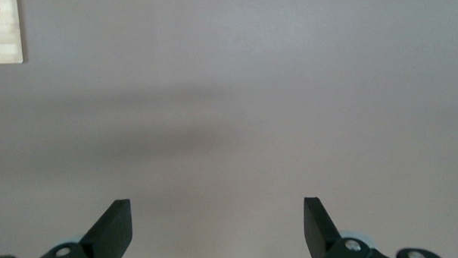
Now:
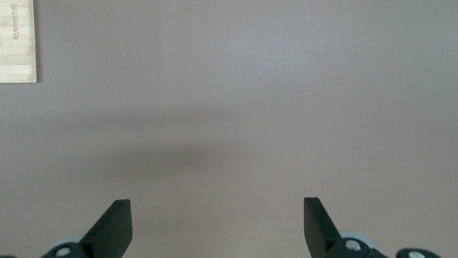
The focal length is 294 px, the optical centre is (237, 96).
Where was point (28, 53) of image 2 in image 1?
[11, 31]
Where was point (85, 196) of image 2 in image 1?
[80, 180]
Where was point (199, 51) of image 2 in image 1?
[194, 28]
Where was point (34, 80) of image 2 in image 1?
[20, 61]
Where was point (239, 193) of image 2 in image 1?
[238, 177]
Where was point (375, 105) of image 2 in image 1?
[381, 84]
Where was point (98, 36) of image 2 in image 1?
[86, 12]
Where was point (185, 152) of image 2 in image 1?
[181, 135]
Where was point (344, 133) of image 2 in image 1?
[348, 114]
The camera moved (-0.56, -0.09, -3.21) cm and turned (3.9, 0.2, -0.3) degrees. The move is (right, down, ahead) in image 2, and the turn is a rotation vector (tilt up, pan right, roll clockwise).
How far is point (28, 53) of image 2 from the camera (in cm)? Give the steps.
Match in image 1: (11, 31)
Lens distortion: small
With the camera's turn undone = (11, 31) rotated by (-3.9, -0.2, 0.3) degrees = (13, 50)
Shift in x = 13 - 28 = -15 px
Pixels from centre = 13 - 237 = -224 px
Depth = (focal length · move right - pixels from centre · move ahead) / shift = (294 · (-0.56) - (-224) · (-3.21)) / (-15) = (-164.64 - 719.04) / (-15) = -883.68 / (-15) = 58.9 cm
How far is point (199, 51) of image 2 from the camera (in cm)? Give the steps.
Match in image 1: (194, 28)
Lens distortion: small
With the camera's turn undone = (194, 28) rotated by (-3.9, -0.2, 0.3) degrees = (194, 49)
Shift in x = 194 - 199 = -5 px, too small to triangulate
Depth by eye ≈ 61.1 cm
